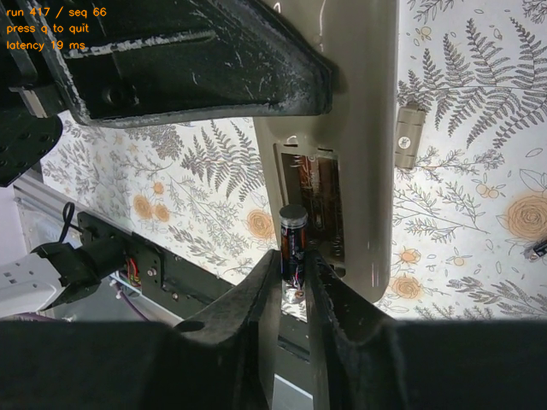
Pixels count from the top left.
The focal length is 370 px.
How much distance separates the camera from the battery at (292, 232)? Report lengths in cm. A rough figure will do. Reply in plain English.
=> The depth is 13 cm.
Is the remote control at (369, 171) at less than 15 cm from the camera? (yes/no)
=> yes
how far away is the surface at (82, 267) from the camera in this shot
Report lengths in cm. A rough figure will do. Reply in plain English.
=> Estimated at 56 cm.
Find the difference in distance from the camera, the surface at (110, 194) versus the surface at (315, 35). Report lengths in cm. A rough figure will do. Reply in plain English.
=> Roughly 51 cm.
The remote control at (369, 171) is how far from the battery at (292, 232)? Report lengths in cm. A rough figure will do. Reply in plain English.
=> I'd say 4 cm.
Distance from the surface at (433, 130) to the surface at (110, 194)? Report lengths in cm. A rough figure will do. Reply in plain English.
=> Roughly 50 cm.
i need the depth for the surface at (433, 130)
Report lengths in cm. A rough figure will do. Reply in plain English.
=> I'd say 32 cm.
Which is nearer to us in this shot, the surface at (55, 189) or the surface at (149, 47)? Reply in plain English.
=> The surface at (149, 47).
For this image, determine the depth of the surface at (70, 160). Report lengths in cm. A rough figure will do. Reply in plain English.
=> Somewhere near 64 cm.
